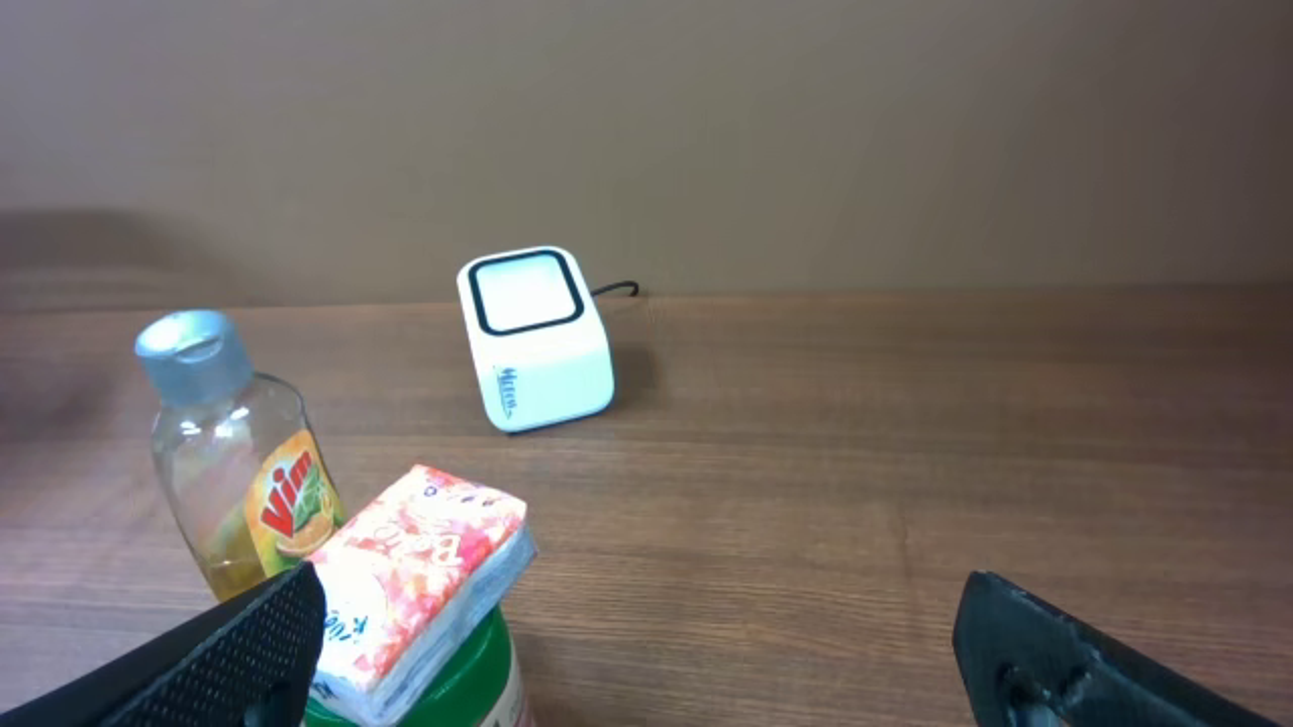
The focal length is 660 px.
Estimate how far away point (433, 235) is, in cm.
63.3
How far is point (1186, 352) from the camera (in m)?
0.457
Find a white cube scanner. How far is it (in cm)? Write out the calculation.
Pixel: (536, 334)
Edge pixels: (471, 350), (601, 322)
Apparent span = √((601 - 471)² + (350 - 322)²) = 133 px
Actual span ≈ 8.7 cm
Distance from the camera = focal length · actual span / apparent span = 660 · 8.7 / 133 = 43.2 cm
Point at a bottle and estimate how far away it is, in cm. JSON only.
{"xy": [249, 491], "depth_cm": 24.2}
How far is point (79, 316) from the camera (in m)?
0.721
